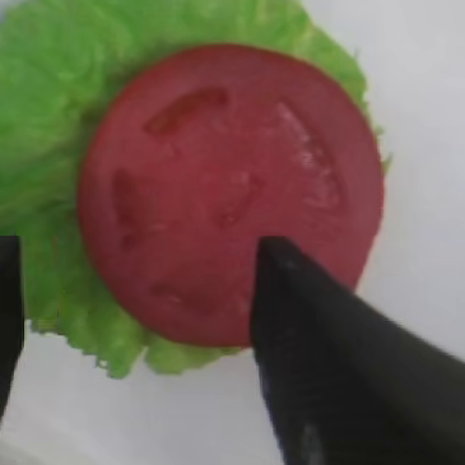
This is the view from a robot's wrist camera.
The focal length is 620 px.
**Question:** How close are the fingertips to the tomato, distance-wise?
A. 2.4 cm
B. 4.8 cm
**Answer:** B

